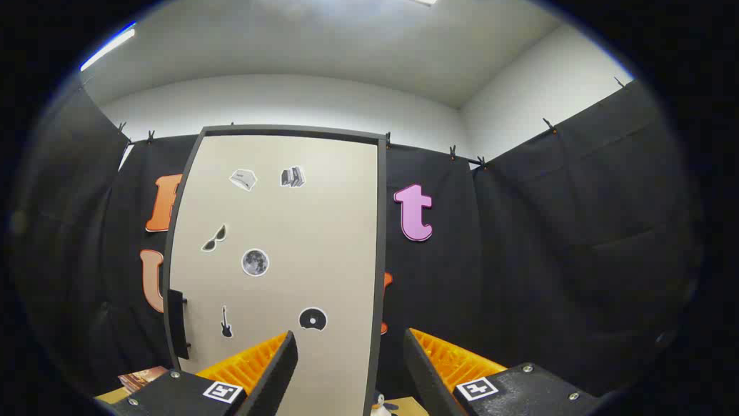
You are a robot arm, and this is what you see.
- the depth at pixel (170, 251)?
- Approximately 0.303m.
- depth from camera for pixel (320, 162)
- Approximately 0.422m.
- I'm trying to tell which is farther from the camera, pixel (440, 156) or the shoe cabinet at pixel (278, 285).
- Pixel (440, 156).
